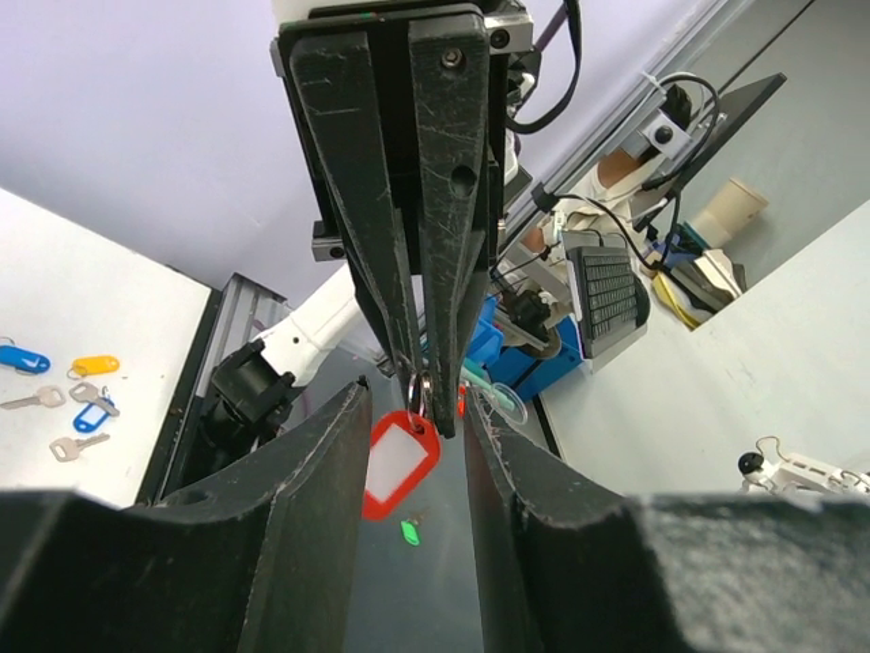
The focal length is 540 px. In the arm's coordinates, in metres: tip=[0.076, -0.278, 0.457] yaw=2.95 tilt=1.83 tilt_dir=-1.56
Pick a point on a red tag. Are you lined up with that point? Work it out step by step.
Red tag: pixel (403, 449)
Going straight down, the gripper lands: below the picture
Error right in the picture ≈ 0.012 m
Error up in the picture ≈ 0.003 m
Picture right, in the arm's axes = (cos(yaw), sin(yaw)) = (cos(2.95), sin(2.95)) = (-0.982, 0.190)
Picture up, in the arm's axes = (-sin(yaw), cos(yaw)) = (-0.190, -0.982)
Move = error right × picture right + error up × picture up = 0.012 × (-0.982, 0.190) + 0.003 × (-0.190, -0.982) = (-0.012, -0.001) m
Target = tip + move = (0.076, -0.278) + (-0.012, -0.001) = (0.064, -0.279) m
Distance to move = √((-0.012)² + (-0.001)²) = 0.012 m
Lined up (within 0.02 m)? 0.012 < 0.02, so yes
